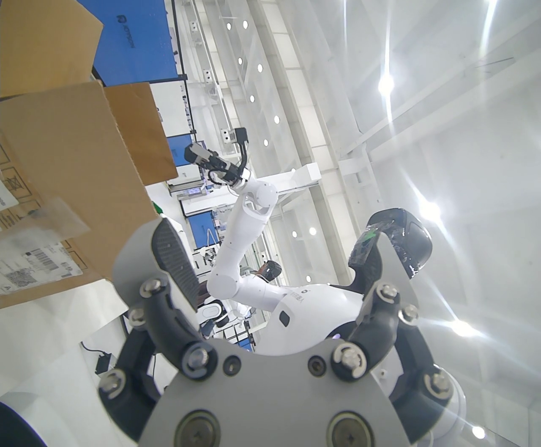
Q1. Find out if point column 82, row 27 is farther than 6 inches from the camera
Reply YES or NO.
A1. YES

Q2. Find the distance between point column 165, row 320 and the camera. (Unit: inches)
A2. approx. 2.7 inches

Q3. Out of point column 283, row 330 and point column 58, row 231, which one is the farther away?
A3. point column 283, row 330

Q4. Is it more than 400 inches from the camera to point column 248, row 34? Reply YES or NO.
A4. NO

